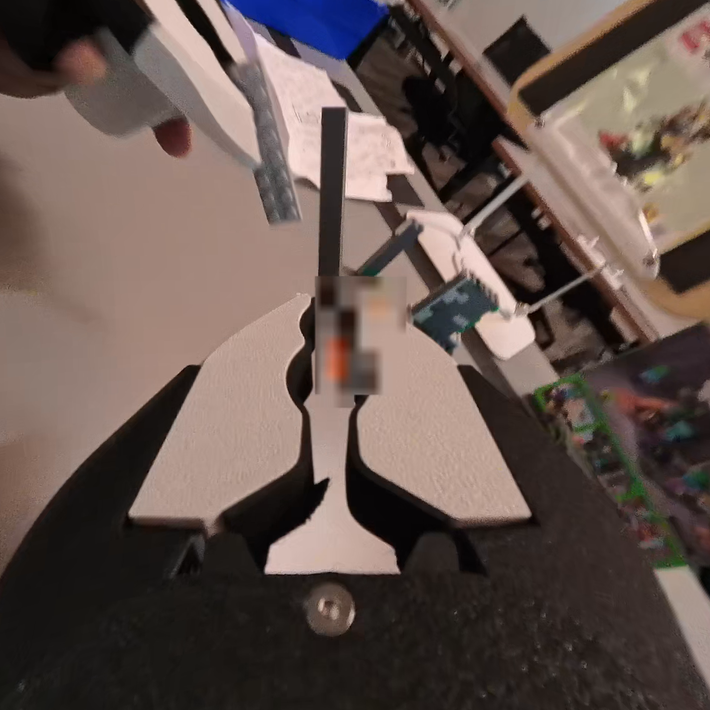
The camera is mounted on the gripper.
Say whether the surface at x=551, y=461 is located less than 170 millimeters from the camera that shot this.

yep

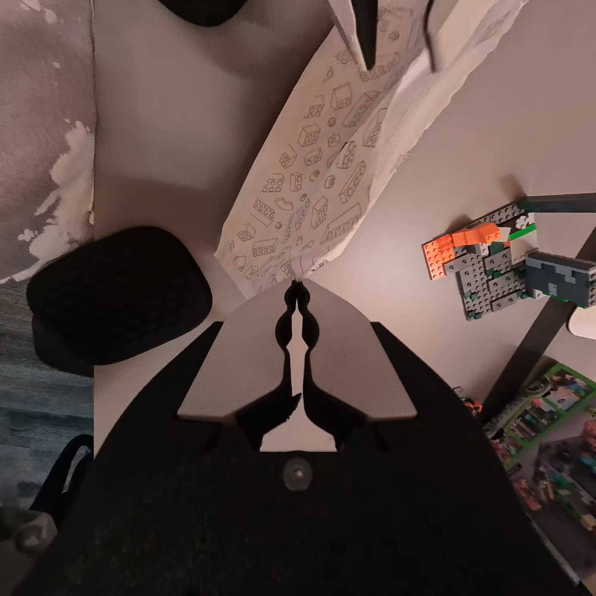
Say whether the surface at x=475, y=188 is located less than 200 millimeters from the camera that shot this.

nope

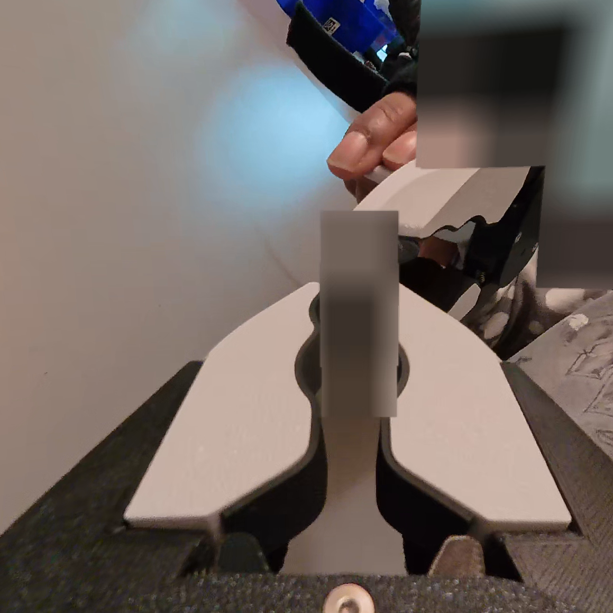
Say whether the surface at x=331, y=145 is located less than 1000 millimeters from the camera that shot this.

yep

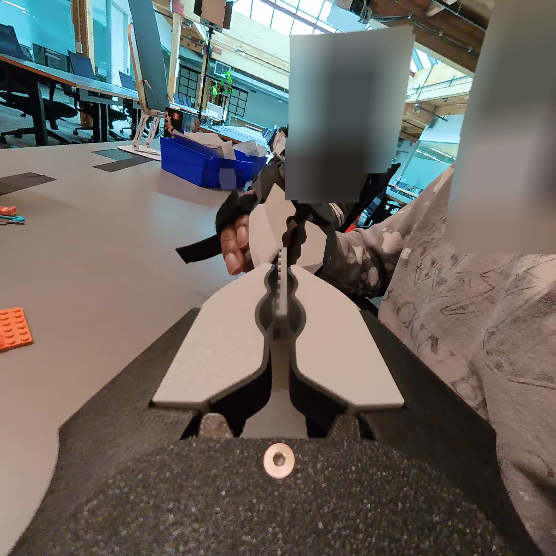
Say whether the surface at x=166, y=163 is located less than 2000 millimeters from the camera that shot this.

yep

